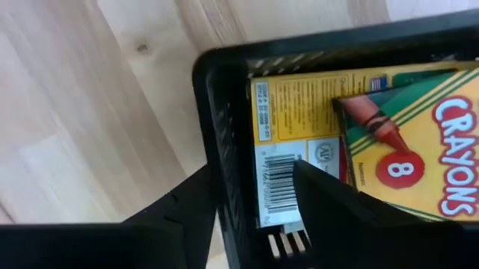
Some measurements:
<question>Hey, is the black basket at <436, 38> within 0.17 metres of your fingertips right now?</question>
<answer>Yes</answer>
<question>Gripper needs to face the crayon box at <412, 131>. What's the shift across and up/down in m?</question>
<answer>Right: 0.059 metres and up: 0.023 metres</answer>
